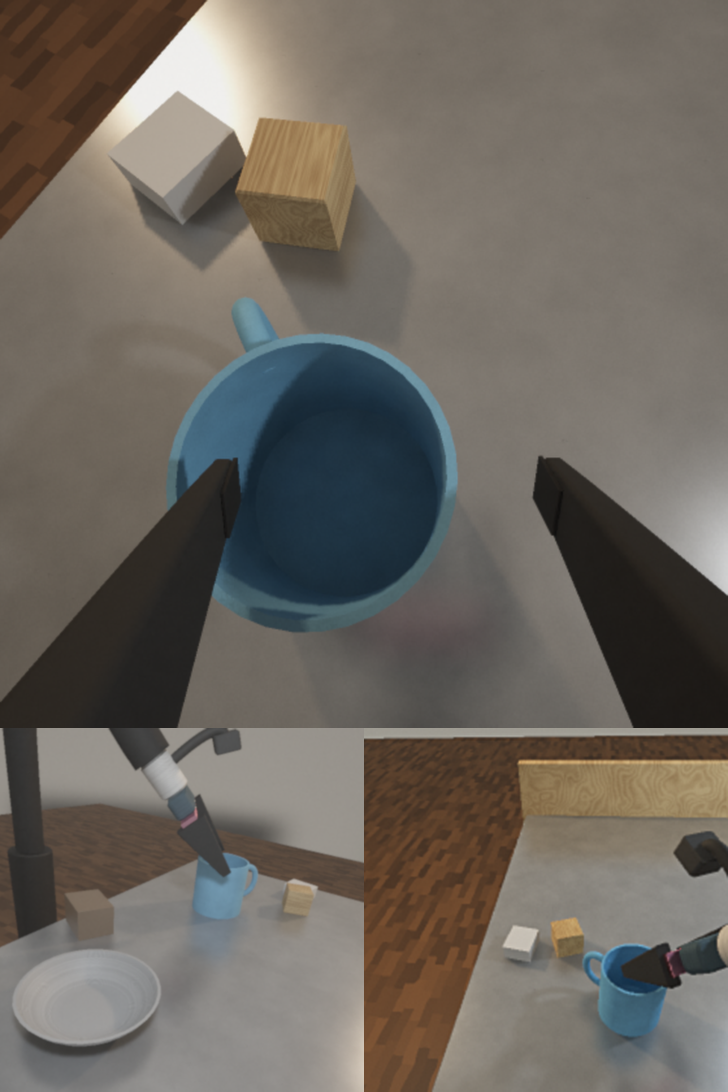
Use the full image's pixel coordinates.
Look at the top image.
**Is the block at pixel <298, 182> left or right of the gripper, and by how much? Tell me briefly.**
That's 1.3 in to the left.

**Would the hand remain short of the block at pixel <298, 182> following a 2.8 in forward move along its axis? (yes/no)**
Yes

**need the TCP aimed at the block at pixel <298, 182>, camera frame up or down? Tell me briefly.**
Go up to aim at the block at pixel <298, 182>.

